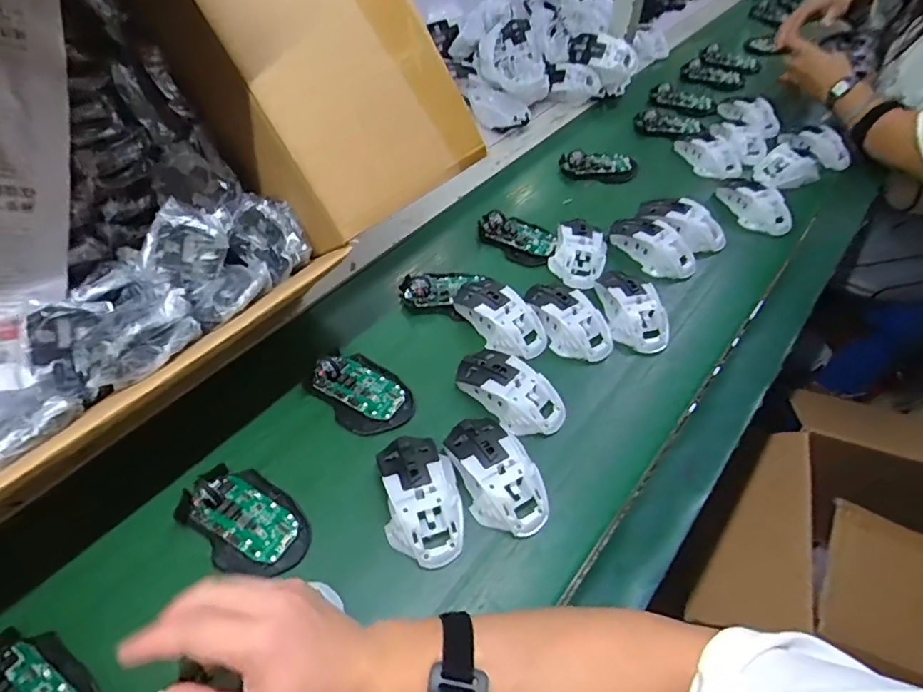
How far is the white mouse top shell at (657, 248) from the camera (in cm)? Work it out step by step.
Edge pixels: (618, 220), (687, 278)
Actual span ≈ 11.6 cm
Apparent span = √((687 − 618)² + (278 − 220)²) = 90 px
Focal length ≈ 540 px
Distance from the camera = focal length × actual span ÷ apparent span = 540 × 11.6 ÷ 90 = 69.6 cm
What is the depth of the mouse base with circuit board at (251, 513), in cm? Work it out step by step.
Edge pixels: (203, 473), (286, 572)
Actual span ≈ 10.9 cm
Apparent span = √((286 − 203)² + (572 − 473)²) = 129 px
Distance from the camera = focal length × actual span ÷ apparent span = 540 × 10.9 ÷ 129 = 45.6 cm
